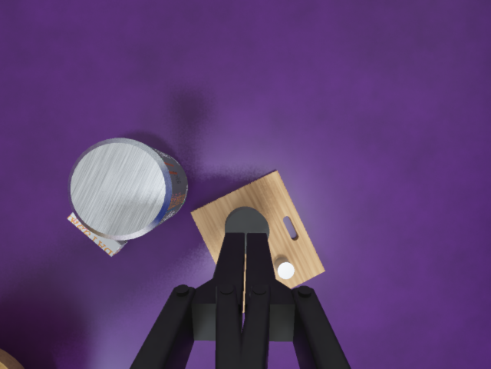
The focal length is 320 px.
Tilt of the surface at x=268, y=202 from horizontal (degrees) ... 0
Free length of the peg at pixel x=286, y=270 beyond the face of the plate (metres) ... 0.02
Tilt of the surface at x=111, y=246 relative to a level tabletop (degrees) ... 0
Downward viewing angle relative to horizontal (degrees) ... 86
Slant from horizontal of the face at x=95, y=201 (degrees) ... 0
